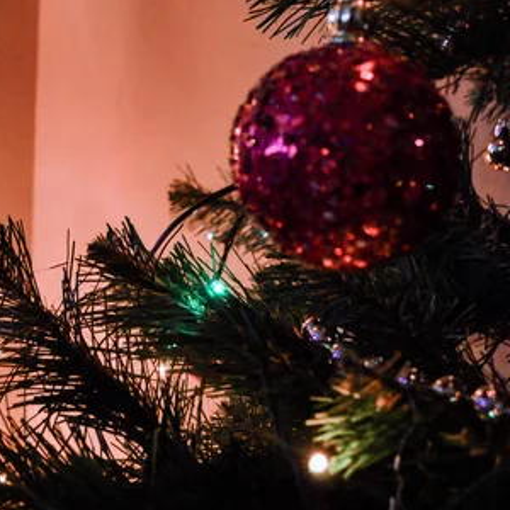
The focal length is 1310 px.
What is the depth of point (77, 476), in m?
0.454
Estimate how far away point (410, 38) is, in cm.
53.1
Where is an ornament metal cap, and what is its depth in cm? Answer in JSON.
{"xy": [351, 5], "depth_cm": 47.3}
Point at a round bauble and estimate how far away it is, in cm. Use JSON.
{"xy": [345, 155], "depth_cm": 43.7}
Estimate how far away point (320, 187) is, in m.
0.440
